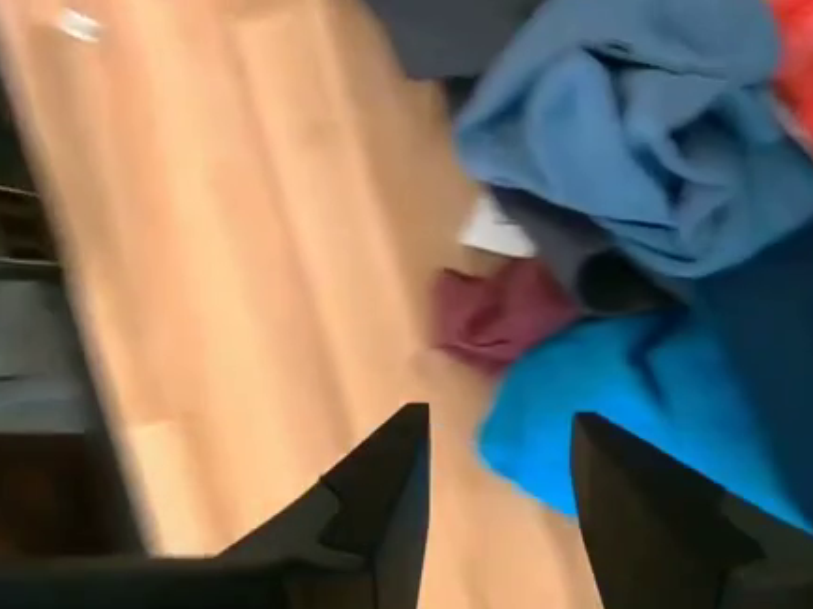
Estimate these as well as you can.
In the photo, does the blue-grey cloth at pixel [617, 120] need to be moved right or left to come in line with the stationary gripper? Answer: left
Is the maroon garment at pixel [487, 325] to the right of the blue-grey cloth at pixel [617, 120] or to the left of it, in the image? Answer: left
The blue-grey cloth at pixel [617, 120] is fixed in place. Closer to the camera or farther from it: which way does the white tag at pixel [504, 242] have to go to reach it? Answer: closer
